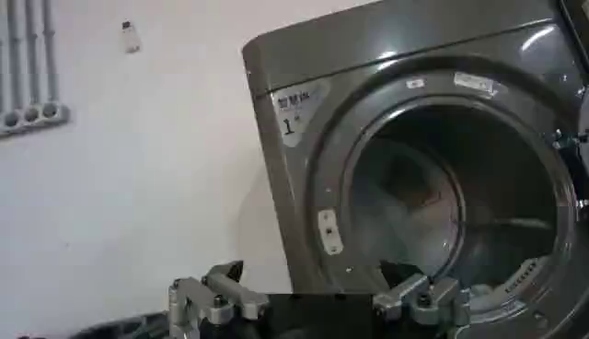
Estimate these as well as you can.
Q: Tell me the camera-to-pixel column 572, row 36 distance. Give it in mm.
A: Along the camera's viewing axis, pixel column 572, row 36 is 173 mm out.
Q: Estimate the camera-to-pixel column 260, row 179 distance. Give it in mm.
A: The estimated depth of pixel column 260, row 179 from the camera is 274 mm.
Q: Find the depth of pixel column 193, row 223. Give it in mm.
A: In camera coordinates, pixel column 193, row 223 has a depth of 269 mm.
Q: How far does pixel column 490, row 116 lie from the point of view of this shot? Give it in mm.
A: In this image, the depth of pixel column 490, row 116 is roughly 179 mm.
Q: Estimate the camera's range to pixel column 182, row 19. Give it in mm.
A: The z-distance from the camera to pixel column 182, row 19 is 307 mm.
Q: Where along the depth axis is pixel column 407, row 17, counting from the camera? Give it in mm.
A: The estimated depth of pixel column 407, row 17 from the camera is 184 mm.
